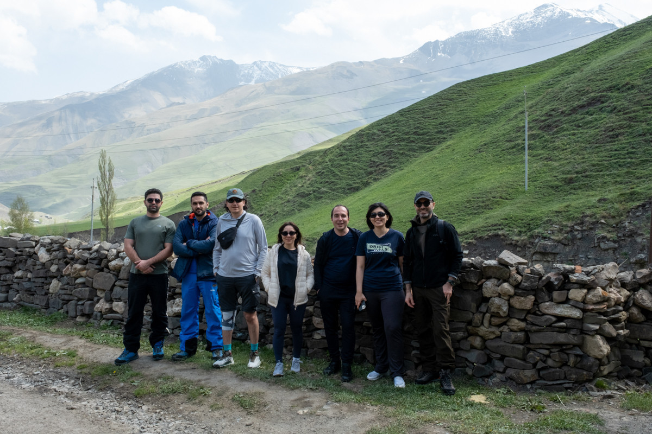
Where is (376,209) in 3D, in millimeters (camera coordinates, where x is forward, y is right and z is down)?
(6168, 671, -104)

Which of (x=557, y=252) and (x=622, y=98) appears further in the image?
(x=622, y=98)

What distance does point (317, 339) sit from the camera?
288 inches

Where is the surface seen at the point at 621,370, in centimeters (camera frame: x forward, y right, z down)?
(600, 379, 198)

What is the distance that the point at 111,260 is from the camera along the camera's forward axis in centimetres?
909

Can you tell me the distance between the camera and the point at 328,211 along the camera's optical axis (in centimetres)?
4053

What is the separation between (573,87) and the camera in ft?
114

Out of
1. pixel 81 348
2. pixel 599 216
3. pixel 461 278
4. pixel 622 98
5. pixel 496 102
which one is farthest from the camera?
pixel 496 102

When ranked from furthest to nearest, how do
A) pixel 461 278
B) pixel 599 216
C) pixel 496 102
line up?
1. pixel 496 102
2. pixel 599 216
3. pixel 461 278

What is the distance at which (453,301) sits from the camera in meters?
6.35

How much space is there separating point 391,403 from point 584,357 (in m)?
2.50

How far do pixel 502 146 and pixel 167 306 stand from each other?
3052cm

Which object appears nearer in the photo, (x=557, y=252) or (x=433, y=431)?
(x=433, y=431)

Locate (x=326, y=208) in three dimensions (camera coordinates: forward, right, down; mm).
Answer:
(42156, 25, -760)

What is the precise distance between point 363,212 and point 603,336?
28967 mm

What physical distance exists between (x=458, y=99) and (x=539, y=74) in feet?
28.2

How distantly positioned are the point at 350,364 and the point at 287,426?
1.58 meters

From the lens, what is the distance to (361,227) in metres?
30.8

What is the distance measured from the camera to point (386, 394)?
562cm

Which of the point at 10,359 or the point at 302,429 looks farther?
the point at 10,359

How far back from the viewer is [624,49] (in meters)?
39.8

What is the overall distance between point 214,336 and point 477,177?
88.5ft

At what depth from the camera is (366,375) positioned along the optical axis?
6406 mm
